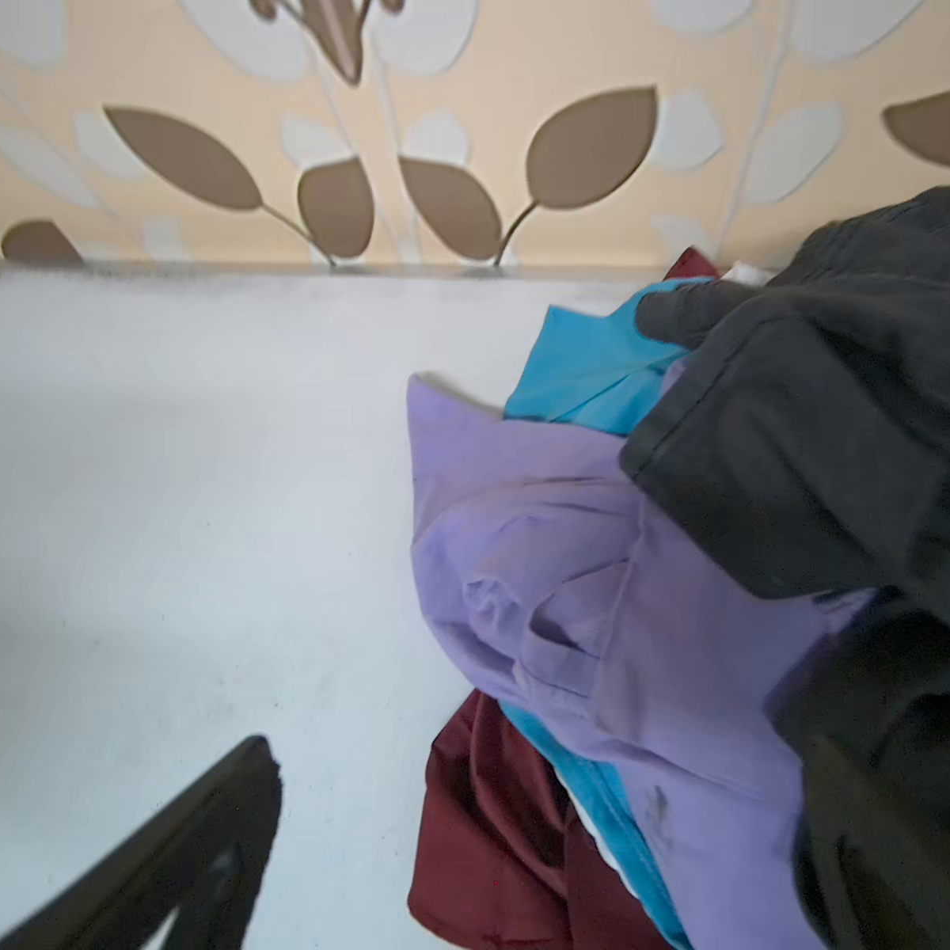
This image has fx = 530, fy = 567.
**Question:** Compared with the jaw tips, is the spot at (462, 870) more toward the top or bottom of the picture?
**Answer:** bottom

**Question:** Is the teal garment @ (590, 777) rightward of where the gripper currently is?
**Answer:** yes

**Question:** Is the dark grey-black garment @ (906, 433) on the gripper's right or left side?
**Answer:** right

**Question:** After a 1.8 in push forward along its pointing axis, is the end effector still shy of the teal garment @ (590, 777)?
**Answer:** yes

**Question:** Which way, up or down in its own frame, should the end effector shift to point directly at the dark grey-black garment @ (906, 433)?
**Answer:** up

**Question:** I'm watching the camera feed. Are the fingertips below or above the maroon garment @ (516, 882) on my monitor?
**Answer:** above

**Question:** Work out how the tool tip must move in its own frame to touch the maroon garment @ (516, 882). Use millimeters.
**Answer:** 9 mm left, then 163 mm down, then 66 mm forward

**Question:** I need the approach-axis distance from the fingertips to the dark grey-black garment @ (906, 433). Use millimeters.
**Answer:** approx. 84 mm

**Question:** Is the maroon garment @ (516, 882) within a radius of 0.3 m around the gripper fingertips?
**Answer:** yes

